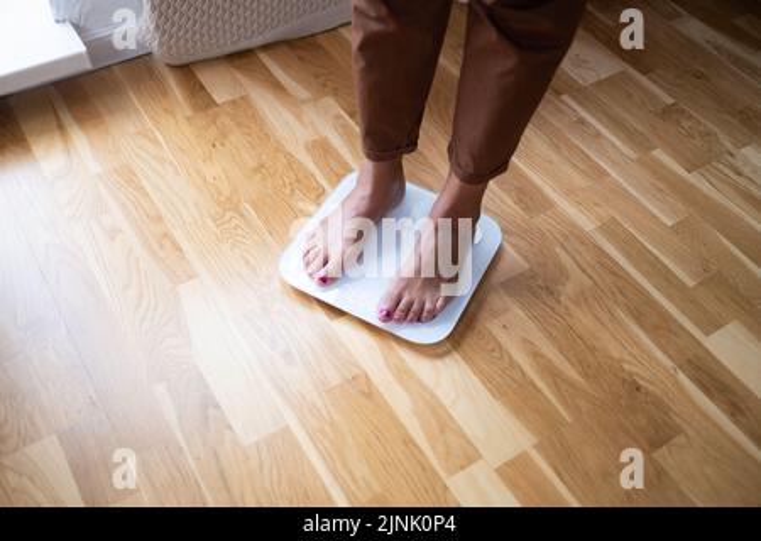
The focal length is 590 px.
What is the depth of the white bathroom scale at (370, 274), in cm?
86.9
